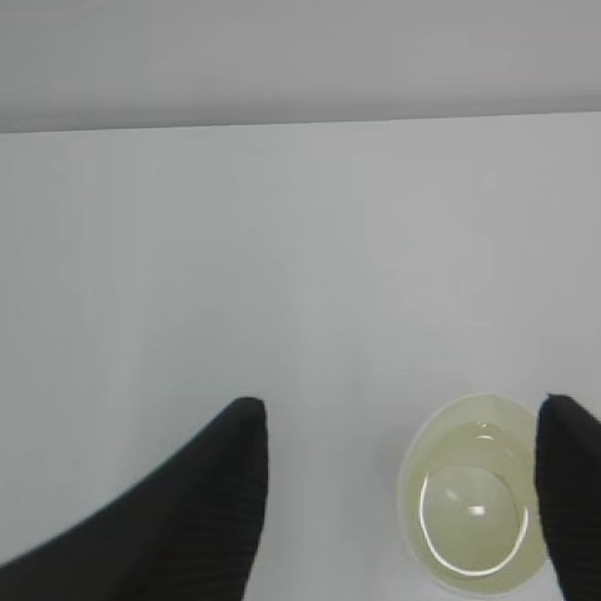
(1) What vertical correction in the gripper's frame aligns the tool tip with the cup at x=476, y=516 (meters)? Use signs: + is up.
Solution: -0.153
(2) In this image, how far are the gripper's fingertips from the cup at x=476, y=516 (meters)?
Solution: 0.219
